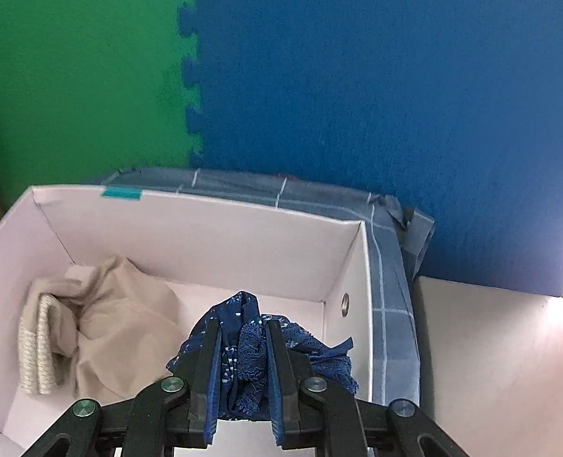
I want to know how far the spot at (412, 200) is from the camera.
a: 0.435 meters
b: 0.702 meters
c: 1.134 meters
a

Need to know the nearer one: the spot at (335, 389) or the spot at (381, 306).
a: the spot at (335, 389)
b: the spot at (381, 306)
a

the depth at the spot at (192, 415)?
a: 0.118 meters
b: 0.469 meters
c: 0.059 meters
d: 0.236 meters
c

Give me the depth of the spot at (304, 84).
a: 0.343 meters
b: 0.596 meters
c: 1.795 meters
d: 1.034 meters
a

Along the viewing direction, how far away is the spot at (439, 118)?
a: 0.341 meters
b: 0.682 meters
a

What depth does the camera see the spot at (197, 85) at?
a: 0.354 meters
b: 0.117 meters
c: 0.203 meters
a

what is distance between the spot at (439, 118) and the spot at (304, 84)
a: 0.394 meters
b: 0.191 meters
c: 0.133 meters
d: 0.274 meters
b

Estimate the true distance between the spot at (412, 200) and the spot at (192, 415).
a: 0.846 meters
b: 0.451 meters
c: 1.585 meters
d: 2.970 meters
b

